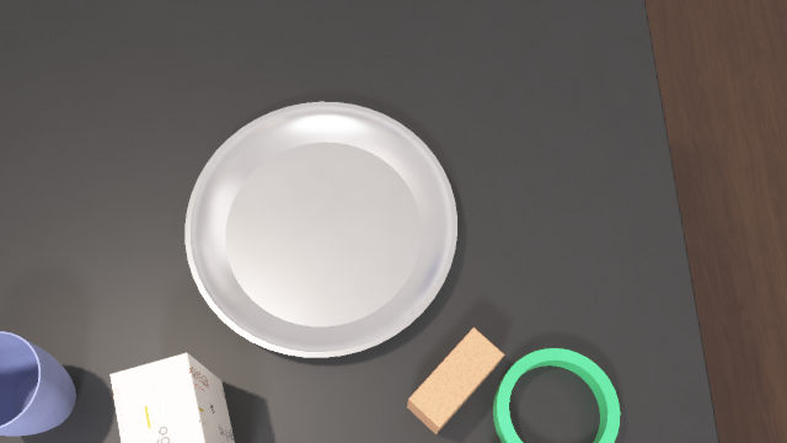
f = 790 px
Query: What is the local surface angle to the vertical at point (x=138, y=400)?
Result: About 90 deg.
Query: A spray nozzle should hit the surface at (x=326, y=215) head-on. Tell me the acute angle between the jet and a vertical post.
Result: About 0 deg.
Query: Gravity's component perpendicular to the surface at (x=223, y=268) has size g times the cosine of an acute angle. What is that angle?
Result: About 26 deg.
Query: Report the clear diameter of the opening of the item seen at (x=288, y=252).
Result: About 22cm.
